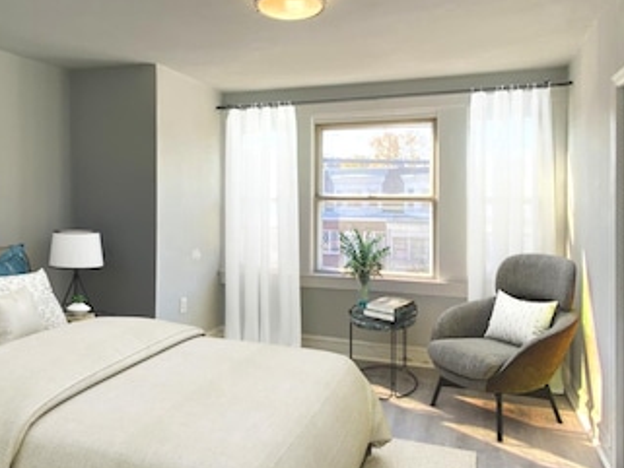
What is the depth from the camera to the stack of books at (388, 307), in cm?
406.2
